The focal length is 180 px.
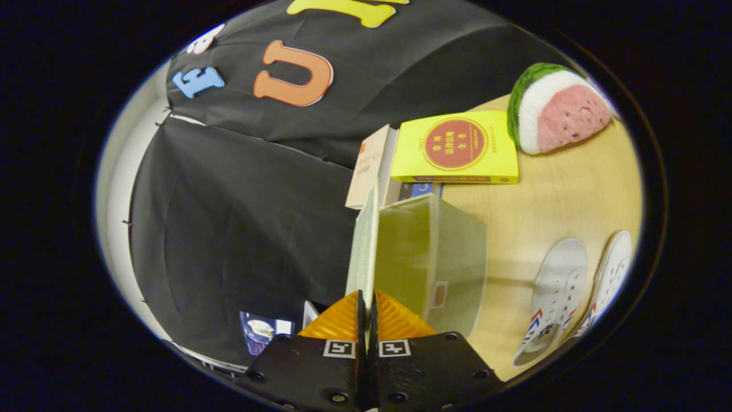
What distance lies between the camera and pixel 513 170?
0.763ft

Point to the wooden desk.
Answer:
(549, 212)

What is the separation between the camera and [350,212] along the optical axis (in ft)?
3.13

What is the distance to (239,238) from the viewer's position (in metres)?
0.77

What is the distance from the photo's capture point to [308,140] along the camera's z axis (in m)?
0.72

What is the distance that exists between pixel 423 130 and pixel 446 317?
1.357ft

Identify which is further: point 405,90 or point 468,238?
point 405,90

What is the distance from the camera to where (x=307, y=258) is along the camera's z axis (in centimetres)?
92.5

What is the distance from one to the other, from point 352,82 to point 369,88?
5.6cm

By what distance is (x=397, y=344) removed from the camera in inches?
2.38

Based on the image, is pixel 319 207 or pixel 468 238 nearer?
pixel 468 238

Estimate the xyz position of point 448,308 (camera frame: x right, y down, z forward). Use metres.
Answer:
(0.103, 0.152, 0.198)

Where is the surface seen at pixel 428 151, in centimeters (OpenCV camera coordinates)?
(11.6, -13.8, 34.9)

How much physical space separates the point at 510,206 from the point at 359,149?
25.04 inches

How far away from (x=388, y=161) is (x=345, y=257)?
710 millimetres

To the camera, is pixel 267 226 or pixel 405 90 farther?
pixel 267 226

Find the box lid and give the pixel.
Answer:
(362, 246)

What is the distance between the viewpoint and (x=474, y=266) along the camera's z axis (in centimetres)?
25.0

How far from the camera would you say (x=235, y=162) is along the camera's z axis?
27.88 inches
